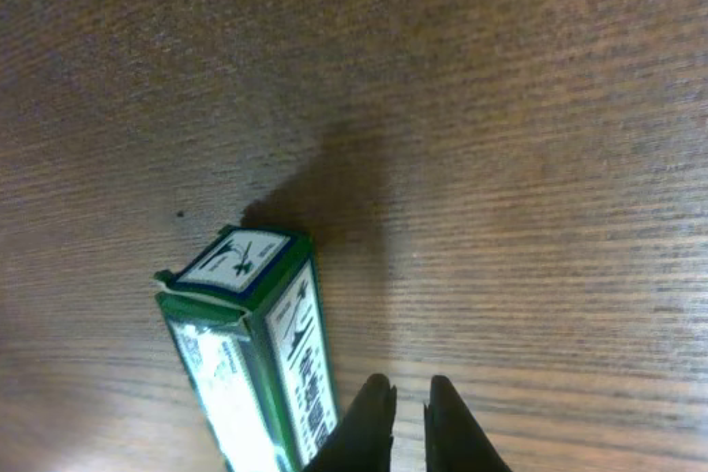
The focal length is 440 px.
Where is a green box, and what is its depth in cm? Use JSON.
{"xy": [239, 303], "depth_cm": 9.1}
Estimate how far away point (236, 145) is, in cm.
11.2
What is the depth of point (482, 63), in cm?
8.3
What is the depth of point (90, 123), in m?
0.125
